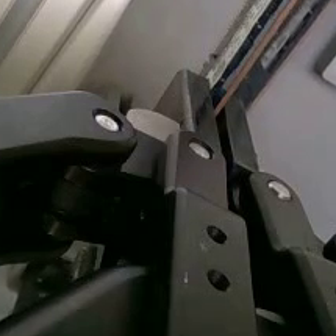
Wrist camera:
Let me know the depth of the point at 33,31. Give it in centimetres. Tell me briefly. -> That's 23.8 cm.
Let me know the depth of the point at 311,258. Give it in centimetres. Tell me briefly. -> That's 10.1 cm.
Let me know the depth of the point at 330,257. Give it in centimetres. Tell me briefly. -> That's 11.8 cm.
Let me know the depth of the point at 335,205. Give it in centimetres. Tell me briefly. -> That's 27.5 cm.
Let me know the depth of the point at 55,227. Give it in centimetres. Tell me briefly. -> That's 10.4 cm.
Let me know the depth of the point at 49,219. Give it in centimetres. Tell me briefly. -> That's 10.5 cm.
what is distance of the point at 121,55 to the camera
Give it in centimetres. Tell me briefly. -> I'd estimate 23.9 cm.
